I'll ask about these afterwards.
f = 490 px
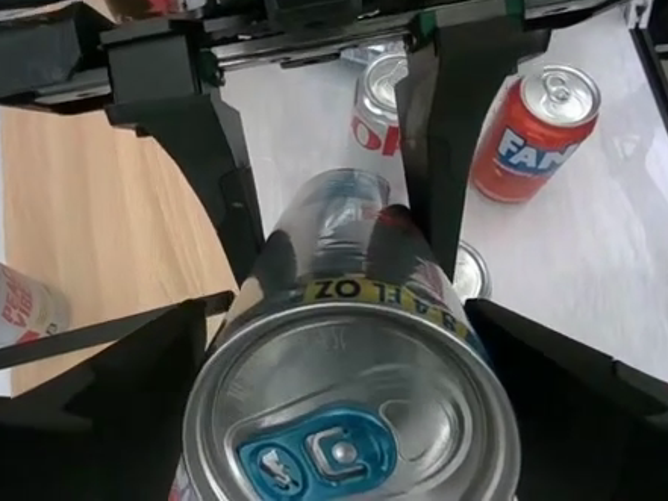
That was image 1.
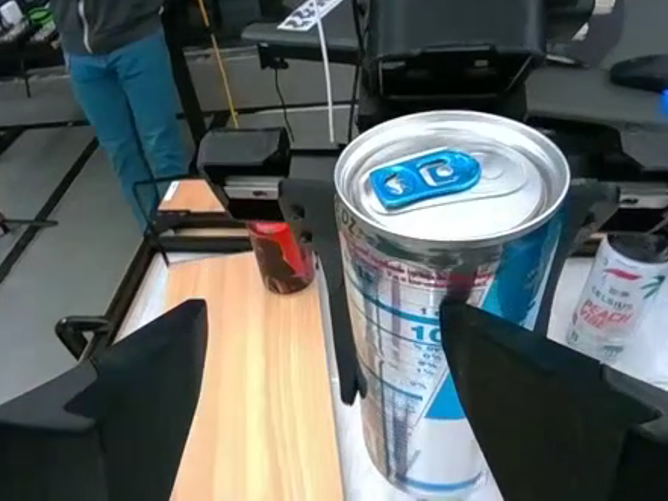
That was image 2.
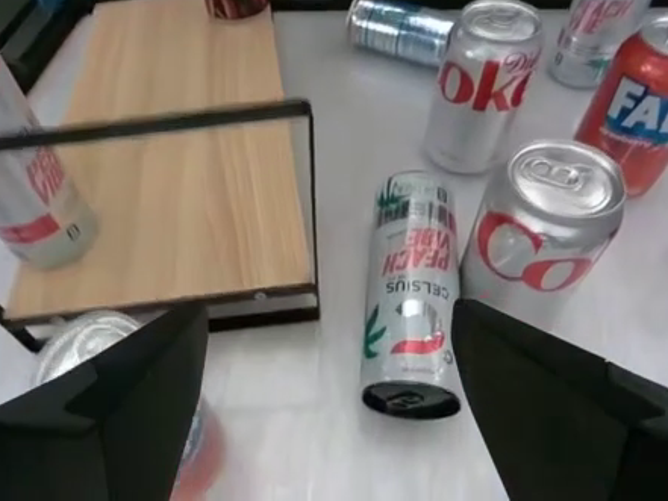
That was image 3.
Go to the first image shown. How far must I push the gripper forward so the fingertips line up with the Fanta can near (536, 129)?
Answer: 246 mm
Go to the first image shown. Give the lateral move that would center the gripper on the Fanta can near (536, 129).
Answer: Right by 166 mm
